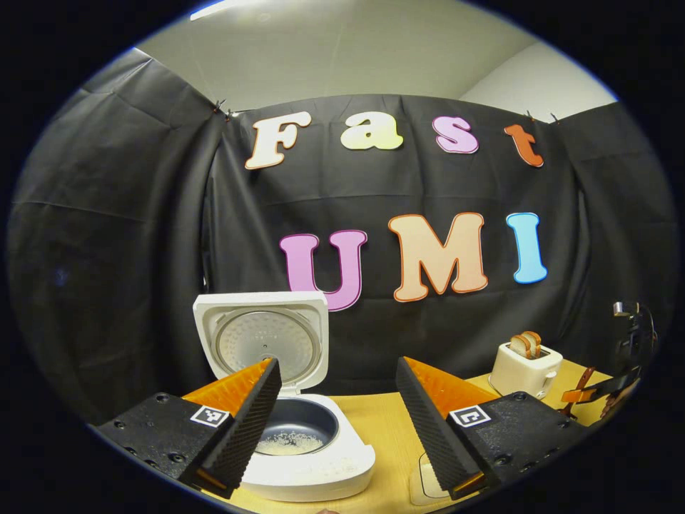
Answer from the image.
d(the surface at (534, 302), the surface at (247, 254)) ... 43.1 in
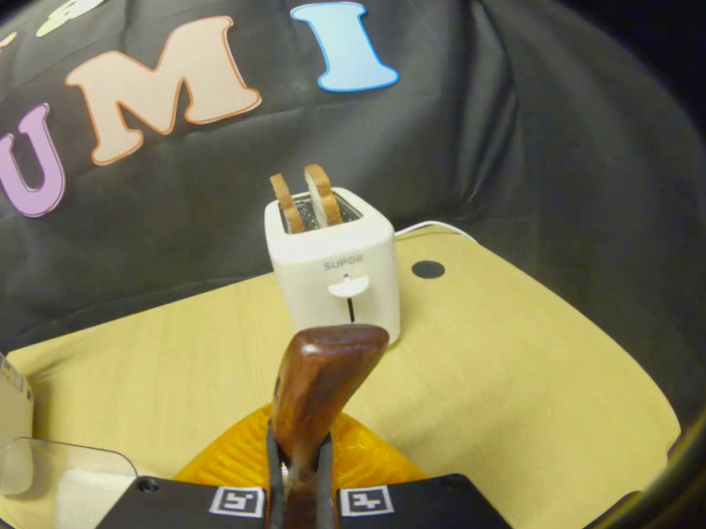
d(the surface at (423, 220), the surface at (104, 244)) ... 28.7 in
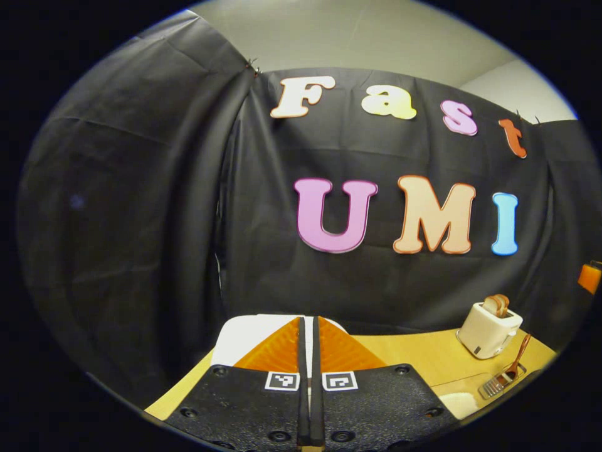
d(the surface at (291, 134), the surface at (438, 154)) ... 23.0 in
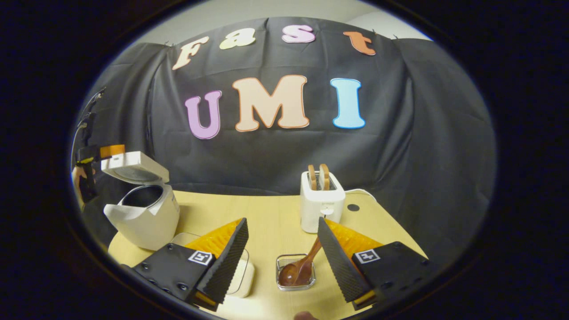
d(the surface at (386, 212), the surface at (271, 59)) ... 39.8 in
